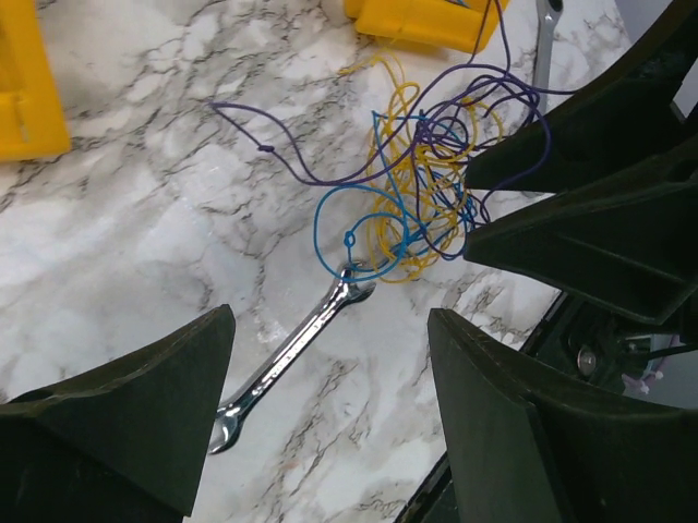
**Question:** Would the gripper still be short of the glossy yellow plastic bin at (434, 22) after advancing 400 mm in the direction it points?
**Answer:** no

**Question:** How far does the arm still need to advance before the fingertips are even with the small silver wrench at (231, 413)? A rough figure will do.
**Answer:** about 10 mm

**Question:** need to line the fingers up with the glossy yellow plastic bin at (434, 22), which way, left or right?
**Answer:** right

**Question:** how much do we shift the wrist sideways to center the fingers on the small silver wrench at (231, 413)
A rough figure will do.
**Answer:** left by 62 mm

